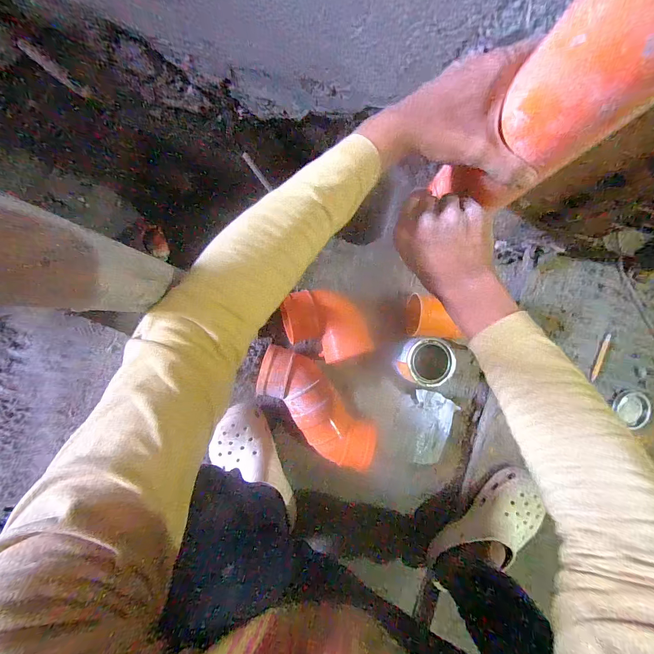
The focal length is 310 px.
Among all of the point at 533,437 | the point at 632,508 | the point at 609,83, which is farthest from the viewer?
the point at 533,437

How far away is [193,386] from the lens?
0.218 m

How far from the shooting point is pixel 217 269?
24.2 cm

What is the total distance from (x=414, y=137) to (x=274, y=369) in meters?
0.383

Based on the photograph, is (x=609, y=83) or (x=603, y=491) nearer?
(x=609, y=83)

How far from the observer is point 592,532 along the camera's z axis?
21.1 centimetres

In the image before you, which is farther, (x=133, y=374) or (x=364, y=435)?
(x=364, y=435)

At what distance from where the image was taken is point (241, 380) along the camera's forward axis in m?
0.578

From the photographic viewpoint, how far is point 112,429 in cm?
18.8

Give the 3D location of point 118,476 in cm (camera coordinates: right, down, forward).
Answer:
(-11.4, 8.1, 17.0)

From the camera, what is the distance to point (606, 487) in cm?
21.4

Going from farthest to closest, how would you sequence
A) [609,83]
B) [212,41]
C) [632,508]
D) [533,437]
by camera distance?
[212,41]
[533,437]
[632,508]
[609,83]

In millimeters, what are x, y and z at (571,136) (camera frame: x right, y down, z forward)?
(172, -134, 220)

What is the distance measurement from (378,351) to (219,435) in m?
0.326

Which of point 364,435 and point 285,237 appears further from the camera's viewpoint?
point 364,435

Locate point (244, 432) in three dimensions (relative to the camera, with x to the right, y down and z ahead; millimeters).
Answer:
(-146, 188, 552)

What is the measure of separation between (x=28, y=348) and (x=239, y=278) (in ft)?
1.946

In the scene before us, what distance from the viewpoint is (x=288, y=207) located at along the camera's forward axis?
249mm

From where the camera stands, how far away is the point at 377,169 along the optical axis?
262 millimetres

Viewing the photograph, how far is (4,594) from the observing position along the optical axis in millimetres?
130

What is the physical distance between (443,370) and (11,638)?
0.527 m

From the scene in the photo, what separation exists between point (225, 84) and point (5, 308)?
0.586 meters

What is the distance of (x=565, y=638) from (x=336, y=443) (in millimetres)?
371
